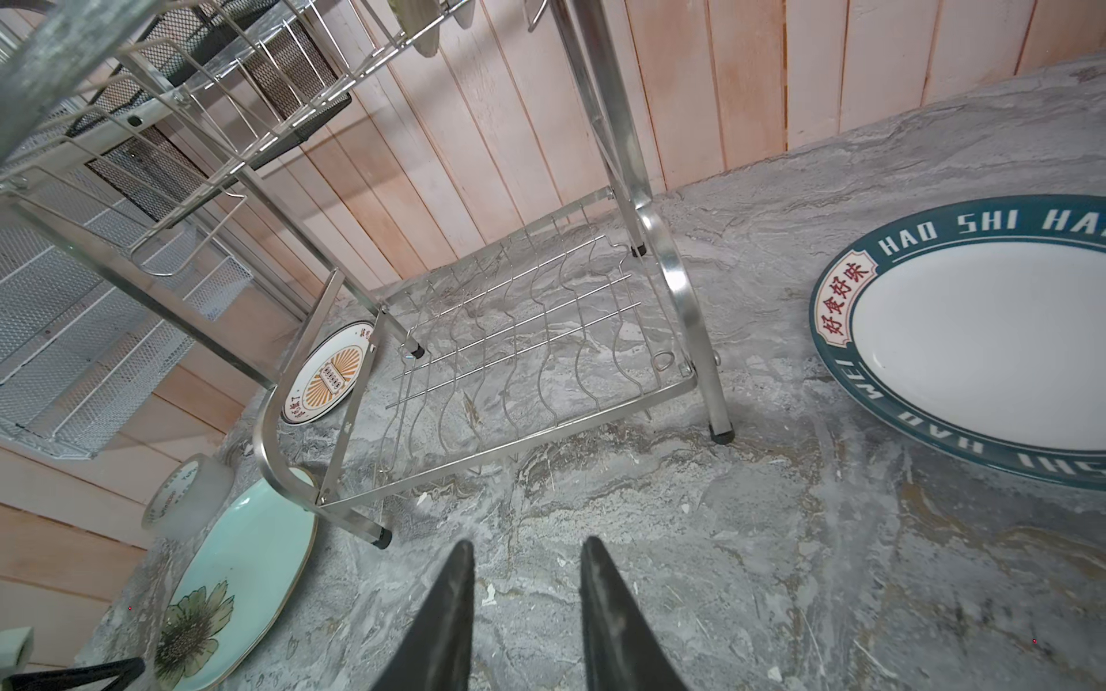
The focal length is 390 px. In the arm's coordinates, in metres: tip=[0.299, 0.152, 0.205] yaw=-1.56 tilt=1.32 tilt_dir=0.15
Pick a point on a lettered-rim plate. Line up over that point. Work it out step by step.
Lettered-rim plate: pixel (939, 228)
Going straight down, the gripper lands at: (684, 677)
Offset right in the image: about 0.255 m
Offset up in the image: about 0.220 m
Image right, in the arm's axes = (cos(yaw), sin(yaw)) = (cos(-1.56), sin(-1.56)) = (0.011, -1.000)
Image up, in the arm's axes = (-sin(yaw), cos(yaw)) = (1.000, 0.011)
Move = offset right * image right + offset up * image up = 0.255 * (0.011, -1.000) + 0.220 * (1.000, 0.011) = (0.223, -0.253) m
Target = tip + move = (0.299, 0.152) + (0.223, -0.253) = (0.522, -0.101) m
Distance to move = sqrt(0.223^2 + (-0.253)^2) = 0.337 m
Lined up to begin with (within 0.02 m)? 0.337 >= 0.02, so no
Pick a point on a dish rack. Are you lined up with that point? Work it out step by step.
Dish rack: pixel (547, 337)
Going straight down, the gripper lands at: (684, 677)
Offset right in the image: about -0.064 m
Offset up in the image: about 0.283 m
Image right, in the arm's axes = (cos(yaw), sin(yaw)) = (cos(-1.56), sin(-1.56)) = (0.011, -1.000)
Image up, in the arm's axes = (-sin(yaw), cos(yaw)) = (1.000, 0.011)
Move = offset right * image right + offset up * image up = -0.064 * (0.011, -1.000) + 0.283 * (1.000, 0.011) = (0.282, 0.067) m
Target = tip + move = (0.299, 0.152) + (0.282, 0.067) = (0.581, 0.219) m
Distance to move = sqrt(0.282^2 + 0.067^2) = 0.290 m
Lined up (within 0.02 m)? 0.290 >= 0.02, so no
